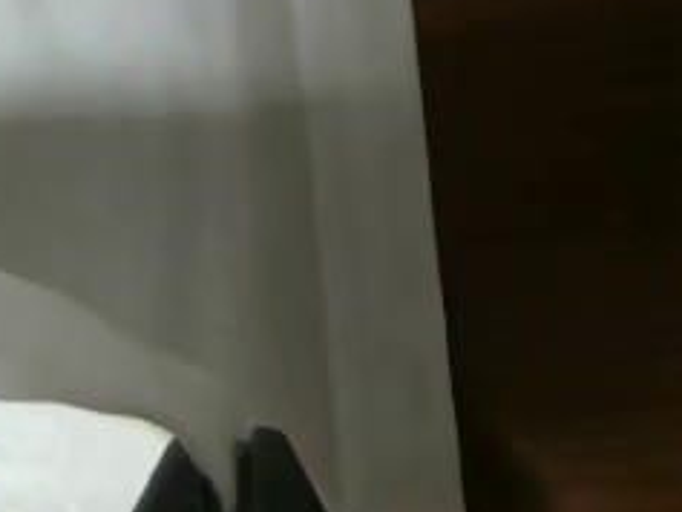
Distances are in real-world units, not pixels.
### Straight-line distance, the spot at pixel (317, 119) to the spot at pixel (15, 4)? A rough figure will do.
6 cm

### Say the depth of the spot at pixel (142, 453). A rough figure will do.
14 cm

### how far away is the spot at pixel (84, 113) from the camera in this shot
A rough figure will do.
16 cm

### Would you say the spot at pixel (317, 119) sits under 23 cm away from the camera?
yep

